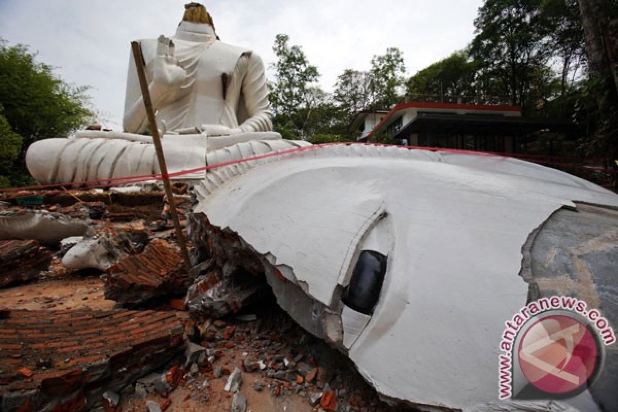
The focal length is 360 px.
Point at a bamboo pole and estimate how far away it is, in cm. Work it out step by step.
Pixel: (158, 151)
Edges: (133, 41), (188, 271)
Span in the image = √((188 - 133)² + (271 - 41)²) = 236 px
Physical span ≈ 244.9 cm
Depth = focal length · physical span / span in the image = 360 · 244.9 / 236 = 373.6 cm
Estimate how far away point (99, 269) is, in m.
4.820
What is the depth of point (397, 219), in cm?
261.2
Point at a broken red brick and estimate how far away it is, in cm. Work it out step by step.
Pixel: (147, 275)
Edges: (105, 289), (182, 262)
Span in the image = √((182 - 105)² + (289 - 262)²) = 82 px
Physical span ≈ 88.6 cm
Depth = focal length · physical span / span in the image = 360 · 88.6 / 82 = 389.0 cm
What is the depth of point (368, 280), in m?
2.478
